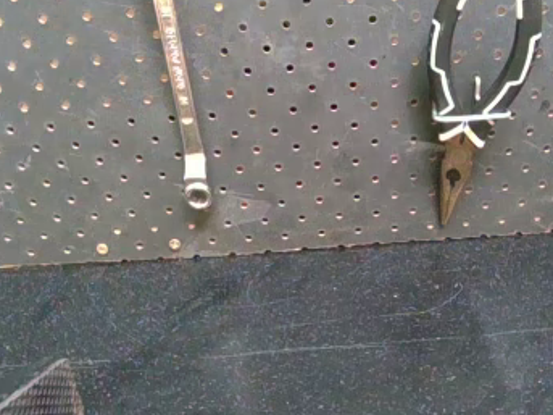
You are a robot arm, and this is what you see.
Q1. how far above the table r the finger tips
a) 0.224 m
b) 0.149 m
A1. b)

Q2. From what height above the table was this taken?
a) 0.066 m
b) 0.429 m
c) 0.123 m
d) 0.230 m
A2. d)

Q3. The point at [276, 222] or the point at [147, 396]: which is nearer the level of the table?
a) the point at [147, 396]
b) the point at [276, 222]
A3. a)

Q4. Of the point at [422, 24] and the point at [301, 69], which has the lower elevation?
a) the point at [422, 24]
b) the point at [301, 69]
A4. b)

